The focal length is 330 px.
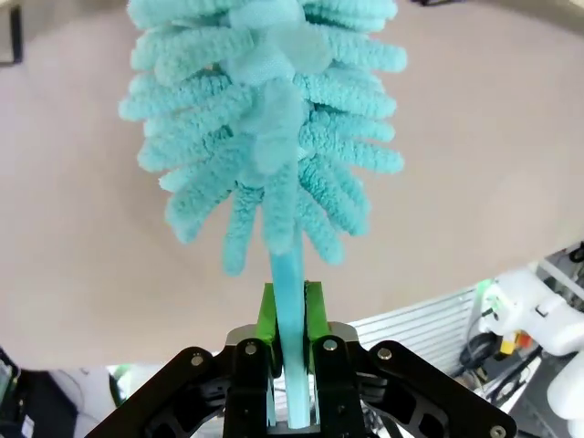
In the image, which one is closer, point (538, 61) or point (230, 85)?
point (230, 85)

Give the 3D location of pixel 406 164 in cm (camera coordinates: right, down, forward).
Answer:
(12.8, -6.6, 35.2)

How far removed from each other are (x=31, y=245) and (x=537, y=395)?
352.1 cm

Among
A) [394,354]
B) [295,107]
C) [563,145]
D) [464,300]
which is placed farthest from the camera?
[464,300]

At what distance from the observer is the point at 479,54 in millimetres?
310

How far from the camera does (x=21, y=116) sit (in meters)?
0.23

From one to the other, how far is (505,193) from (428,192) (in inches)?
5.79

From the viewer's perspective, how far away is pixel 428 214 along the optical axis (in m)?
0.39

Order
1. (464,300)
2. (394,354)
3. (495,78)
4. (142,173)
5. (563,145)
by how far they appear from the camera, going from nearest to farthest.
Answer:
(394,354)
(142,173)
(495,78)
(563,145)
(464,300)

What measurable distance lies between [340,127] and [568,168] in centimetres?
57.3

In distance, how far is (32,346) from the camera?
13.64 inches

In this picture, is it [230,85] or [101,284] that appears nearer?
[230,85]

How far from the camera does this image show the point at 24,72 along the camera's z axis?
0.22 meters

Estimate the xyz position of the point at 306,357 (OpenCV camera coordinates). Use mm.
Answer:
(6, 53, 125)

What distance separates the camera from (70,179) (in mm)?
275

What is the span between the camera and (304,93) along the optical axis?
3.40 inches

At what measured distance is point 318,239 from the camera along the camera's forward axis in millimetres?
108

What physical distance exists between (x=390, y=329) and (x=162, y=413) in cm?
68.3

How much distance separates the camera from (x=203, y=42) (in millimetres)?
74

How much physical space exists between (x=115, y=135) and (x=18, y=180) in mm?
126

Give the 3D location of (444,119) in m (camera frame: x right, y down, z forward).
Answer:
(0.174, -0.120, 0.338)

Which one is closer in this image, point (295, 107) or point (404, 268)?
point (295, 107)

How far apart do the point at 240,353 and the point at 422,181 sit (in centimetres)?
32.9
